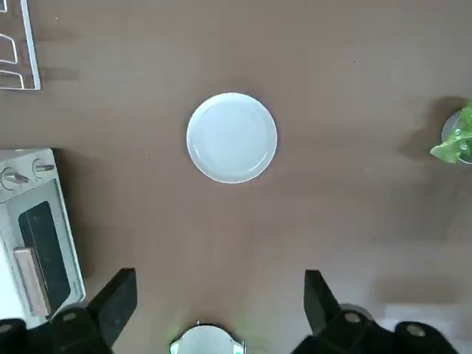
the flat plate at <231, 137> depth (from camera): 59 centimetres.
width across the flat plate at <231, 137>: 19 centimetres.
